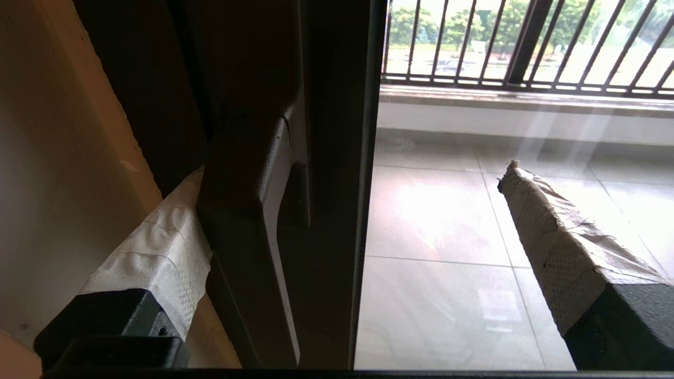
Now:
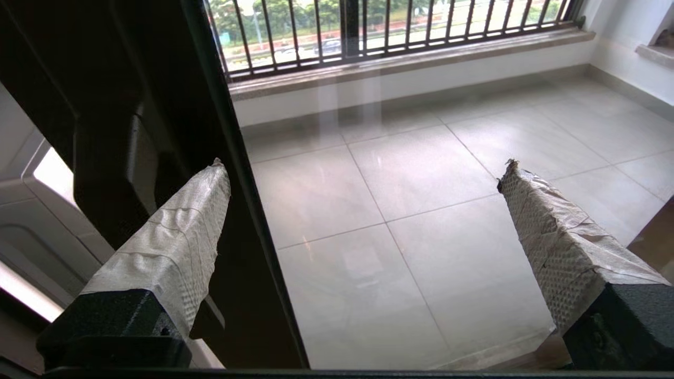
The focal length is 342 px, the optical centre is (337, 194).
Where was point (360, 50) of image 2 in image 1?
[524, 80]
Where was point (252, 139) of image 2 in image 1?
[388, 142]
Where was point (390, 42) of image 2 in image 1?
[562, 78]
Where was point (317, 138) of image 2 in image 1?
[453, 159]
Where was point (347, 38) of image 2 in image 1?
[515, 64]
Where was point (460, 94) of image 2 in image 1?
[631, 152]
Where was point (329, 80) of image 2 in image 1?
[483, 104]
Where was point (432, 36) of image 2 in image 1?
[613, 81]
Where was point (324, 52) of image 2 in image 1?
[486, 75]
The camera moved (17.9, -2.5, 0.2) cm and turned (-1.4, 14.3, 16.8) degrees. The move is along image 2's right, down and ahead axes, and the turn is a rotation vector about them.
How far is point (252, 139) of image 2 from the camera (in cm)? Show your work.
Same point in image 1: (388, 142)
Lens distortion: small
Corrected for the turn = (388, 142) rotated by (1.4, -14.3, -16.8) degrees = (285, 133)
Disparity in x = 285 - 252 = 33 px
Pixels from centre = 285 - 337 = -52 px
Depth = (focal length * move right - pixels from centre * move ahead) / disparity = (342 * 17.9 - (-52) * 0.2) / 33 = (6121.8 - (-10.4)) / 33 = 6132.2 / 33 = 185.8 cm
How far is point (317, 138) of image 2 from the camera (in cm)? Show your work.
Same point in image 1: (453, 159)
Lens distortion: small
Corrected for the turn = (453, 159) rotated by (1.4, -14.3, -16.8) degrees = (350, 134)
Disparity in x = 350 - 317 = 33 px
Pixels from centre = 350 - 337 = 13 px
Depth = (focal length * move right - pixels from centre * move ahead) / disparity = (342 * 17.9 - 13 * 0.2) / 33 = (6121.8 - 2.6) / 33 = 6119.2 / 33 = 185.4 cm
